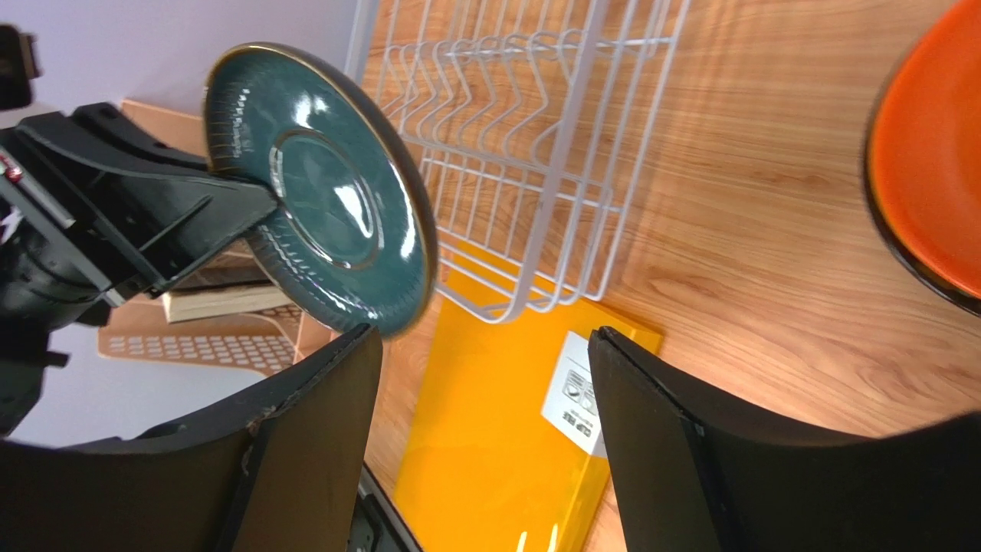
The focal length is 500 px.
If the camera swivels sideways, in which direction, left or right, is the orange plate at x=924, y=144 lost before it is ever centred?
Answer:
Left
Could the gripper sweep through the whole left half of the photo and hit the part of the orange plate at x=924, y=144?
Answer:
No
